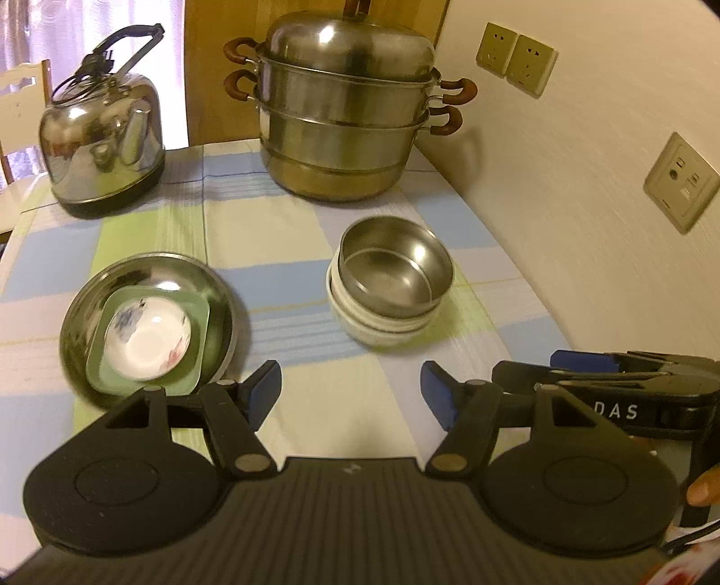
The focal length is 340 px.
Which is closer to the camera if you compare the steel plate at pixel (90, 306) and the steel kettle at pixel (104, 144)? the steel plate
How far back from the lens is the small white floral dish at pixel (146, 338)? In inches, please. ~12.6 inches
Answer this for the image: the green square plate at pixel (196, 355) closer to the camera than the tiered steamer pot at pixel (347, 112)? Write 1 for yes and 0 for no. 1
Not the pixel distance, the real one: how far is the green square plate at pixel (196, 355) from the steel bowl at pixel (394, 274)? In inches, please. ~9.0 inches
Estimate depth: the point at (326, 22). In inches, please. ~13.1 inches
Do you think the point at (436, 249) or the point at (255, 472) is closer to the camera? the point at (255, 472)
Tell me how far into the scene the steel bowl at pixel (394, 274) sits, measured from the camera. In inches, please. ~14.2 inches
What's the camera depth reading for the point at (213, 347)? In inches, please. ~12.8 inches
